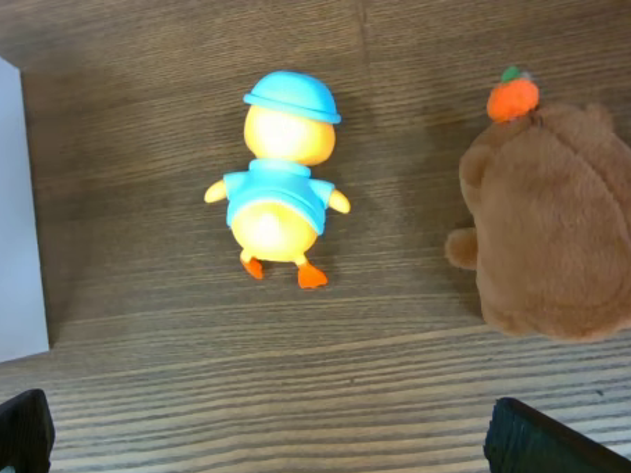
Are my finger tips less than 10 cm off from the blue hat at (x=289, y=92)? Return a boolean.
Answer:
False
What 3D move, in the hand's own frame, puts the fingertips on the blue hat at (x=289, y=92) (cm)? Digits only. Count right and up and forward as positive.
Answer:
0.5, 4.8, 17.5
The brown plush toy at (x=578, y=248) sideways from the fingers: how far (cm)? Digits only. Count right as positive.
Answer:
11.9
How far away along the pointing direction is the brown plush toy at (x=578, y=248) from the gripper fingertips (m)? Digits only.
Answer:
0.091
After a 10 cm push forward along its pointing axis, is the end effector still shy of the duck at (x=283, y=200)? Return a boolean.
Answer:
True
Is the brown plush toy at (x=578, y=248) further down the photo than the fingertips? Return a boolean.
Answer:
False
